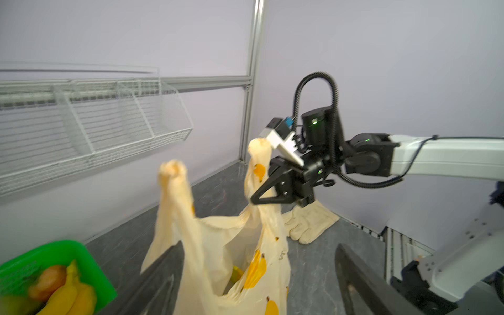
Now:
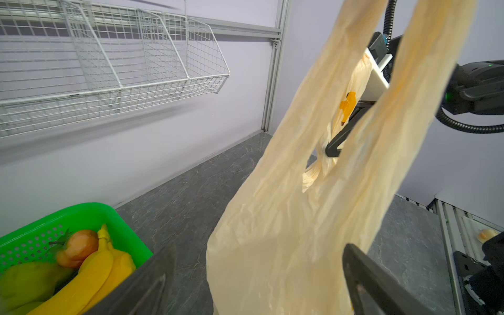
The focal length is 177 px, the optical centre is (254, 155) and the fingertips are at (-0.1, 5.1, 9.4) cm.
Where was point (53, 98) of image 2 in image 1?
[37, 168]
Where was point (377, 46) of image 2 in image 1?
[281, 128]
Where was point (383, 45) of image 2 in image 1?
[287, 126]
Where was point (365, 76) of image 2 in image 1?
[266, 153]
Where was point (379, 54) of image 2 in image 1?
[284, 133]
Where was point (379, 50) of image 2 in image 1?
[283, 130]
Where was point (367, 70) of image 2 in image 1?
[268, 149]
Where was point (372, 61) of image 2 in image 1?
[274, 141]
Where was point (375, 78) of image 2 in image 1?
[283, 149]
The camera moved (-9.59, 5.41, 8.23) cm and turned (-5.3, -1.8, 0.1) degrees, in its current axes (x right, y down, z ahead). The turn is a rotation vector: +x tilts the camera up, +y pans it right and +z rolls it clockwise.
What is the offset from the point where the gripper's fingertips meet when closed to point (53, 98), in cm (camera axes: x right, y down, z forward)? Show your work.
Same point in image 1: (37, 168)
Lens distortion: small, but non-square pixels can throw off triangulation
Depth by eye ≈ 19.5 cm
Right of the camera ≈ -22.3 cm
Down from the camera ≈ -5.9 cm
Offset = (right, down, depth) - fingertips = (-22.3, -5.9, 19.5) - (-0.1, 5.1, 9.4) = (-22.2, -11.0, 10.1) cm
Would closing now pinch that exact spot? no
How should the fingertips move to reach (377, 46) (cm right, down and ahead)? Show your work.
Same point in image 1: (281, 128)
Lens distortion: small
With the camera's turn undone = (281, 128) rotated by (5.3, 1.8, -0.1) degrees = (287, 111)
Parallax in x = 287 - 377 = -90 px
Pixels from centre = 287 - 254 = 33 px
Depth = (focal length * move right - pixels from centre * move ahead) / parallax = (177 * (-9.59) - 33 * 8.23) / (-90) = (-1697.43 - 271.59) / (-90) = -1969.02 / (-90) = 21.9 cm
Right of the camera ≈ 15.1 cm
Down from the camera ≈ -12.5 cm
Offset = (right, down, depth) - fingertips = (15.1, -12.5, 21.9) - (-0.1, 5.1, 9.4) = (15.2, -17.6, 12.5) cm
Would closing now pinch that exact spot? no
